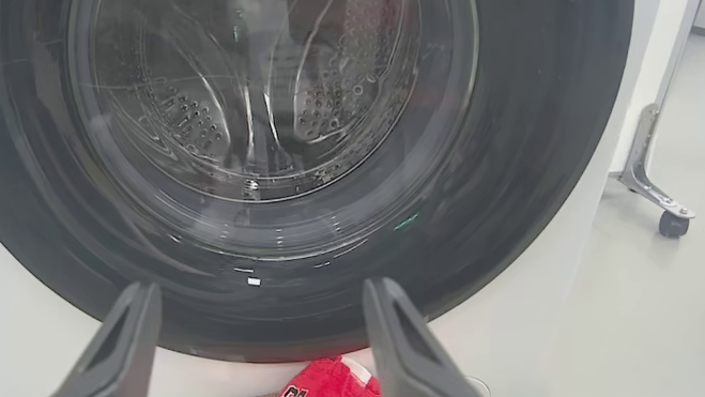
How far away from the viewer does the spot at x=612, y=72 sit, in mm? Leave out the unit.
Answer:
320
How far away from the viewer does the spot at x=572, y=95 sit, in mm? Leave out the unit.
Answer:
331
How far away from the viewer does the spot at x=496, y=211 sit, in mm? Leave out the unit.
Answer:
361
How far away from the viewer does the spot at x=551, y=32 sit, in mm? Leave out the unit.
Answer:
323
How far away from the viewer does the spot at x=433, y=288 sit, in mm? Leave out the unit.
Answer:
375
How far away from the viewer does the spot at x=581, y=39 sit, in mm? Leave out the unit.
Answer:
318
